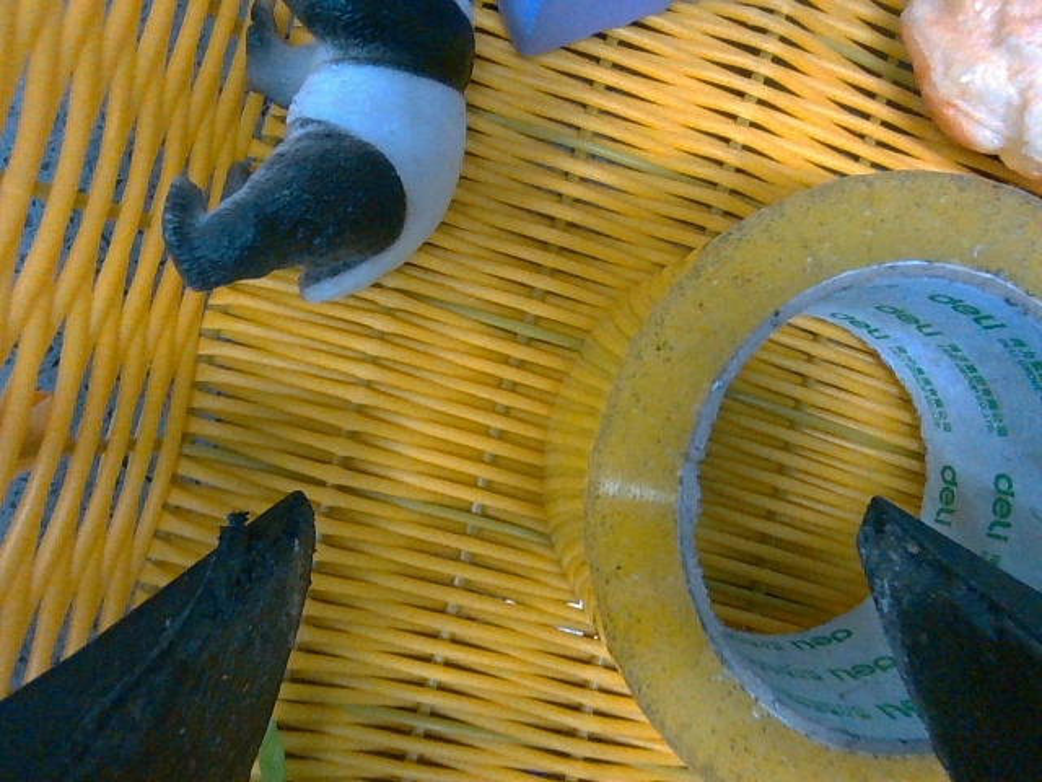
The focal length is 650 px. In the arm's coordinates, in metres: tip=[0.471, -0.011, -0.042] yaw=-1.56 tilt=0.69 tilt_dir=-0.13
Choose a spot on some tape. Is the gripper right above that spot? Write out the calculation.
Tape: pixel (920, 261)
Spot straight below the gripper: (586, 518)
Offset right in the picture ≈ 0.052 m
Offset up in the picture ≈ 0.041 m
Picture right, in the arm's axes = (cos(yaw), sin(yaw)) = (cos(-1.56), sin(-1.56)) = (0.011, -1.000)
Picture up, in the arm's axes = (-sin(yaw), cos(yaw)) = (1.000, 0.011)
Move = offset right × picture right + offset up × picture up = 0.052 × (0.011, -1.000) + 0.041 × (1.000, 0.011) = (0.042, -0.052) m
Target = tip + move = (0.471, -0.011) + (0.042, -0.052) = (0.513, -0.063) m
Distance to move = √(0.042² + (-0.052)²) = 0.067 m
Lined up (within 0.02 m)? 0.067 ≥ 0.02, so no
